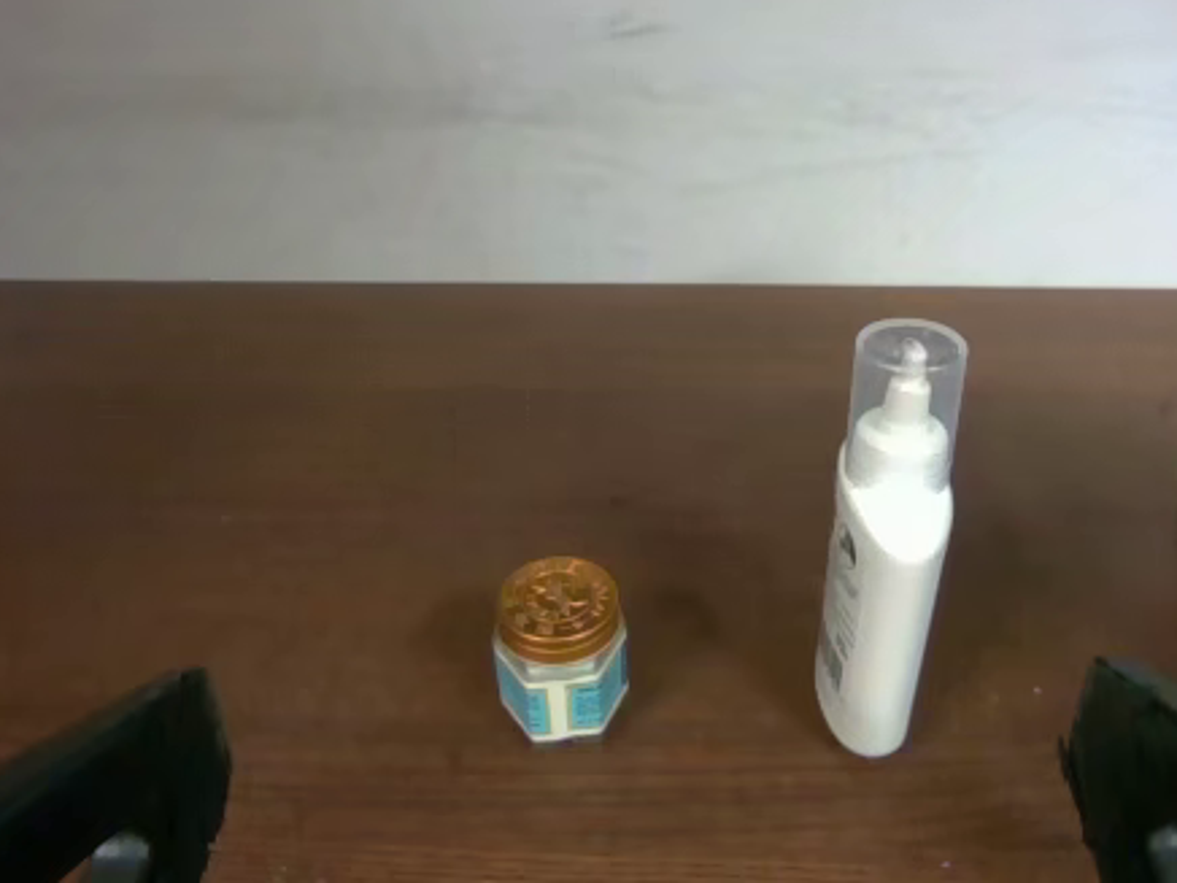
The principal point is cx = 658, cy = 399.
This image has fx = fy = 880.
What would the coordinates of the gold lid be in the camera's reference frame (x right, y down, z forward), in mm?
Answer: (-30, 67, 274)
